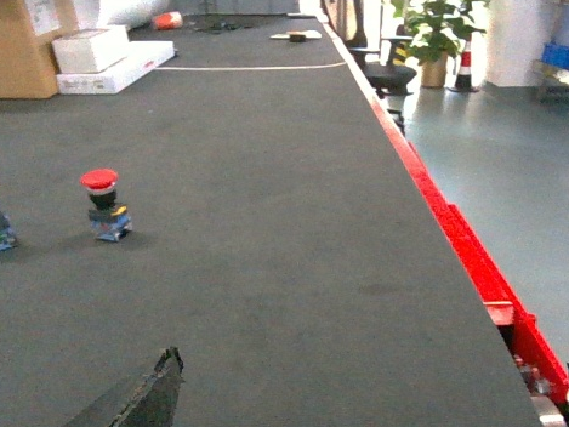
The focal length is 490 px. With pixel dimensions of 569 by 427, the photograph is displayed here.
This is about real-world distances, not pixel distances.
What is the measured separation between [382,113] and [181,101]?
477 millimetres

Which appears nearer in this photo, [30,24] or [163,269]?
[163,269]

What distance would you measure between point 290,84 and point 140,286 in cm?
95.0

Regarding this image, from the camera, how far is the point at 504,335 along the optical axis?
1.496ft

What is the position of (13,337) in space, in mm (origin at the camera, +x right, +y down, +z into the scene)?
(-240, 112, 450)

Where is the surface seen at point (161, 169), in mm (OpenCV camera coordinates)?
(-196, -70, 819)

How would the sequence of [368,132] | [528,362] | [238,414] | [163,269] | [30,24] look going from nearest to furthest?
1. [238,414]
2. [528,362]
3. [163,269]
4. [368,132]
5. [30,24]

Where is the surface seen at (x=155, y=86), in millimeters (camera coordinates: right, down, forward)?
(-331, -329, 1340)

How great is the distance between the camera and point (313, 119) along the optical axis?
3.437 ft

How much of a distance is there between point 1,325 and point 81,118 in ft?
2.330

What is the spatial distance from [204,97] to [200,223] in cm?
66.2

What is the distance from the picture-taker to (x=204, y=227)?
0.625 m

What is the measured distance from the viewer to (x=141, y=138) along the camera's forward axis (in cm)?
95.7

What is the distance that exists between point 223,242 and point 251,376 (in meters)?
0.226

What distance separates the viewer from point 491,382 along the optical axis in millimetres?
372

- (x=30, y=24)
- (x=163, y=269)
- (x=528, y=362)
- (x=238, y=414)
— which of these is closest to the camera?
(x=238, y=414)

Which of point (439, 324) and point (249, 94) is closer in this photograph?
point (439, 324)

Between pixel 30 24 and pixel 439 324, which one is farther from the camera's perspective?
pixel 30 24

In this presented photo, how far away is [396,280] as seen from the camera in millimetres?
504

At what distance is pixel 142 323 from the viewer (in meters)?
0.458

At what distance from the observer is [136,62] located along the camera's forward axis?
142.7 centimetres

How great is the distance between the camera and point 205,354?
41.7cm

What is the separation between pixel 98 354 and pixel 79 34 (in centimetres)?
112.1
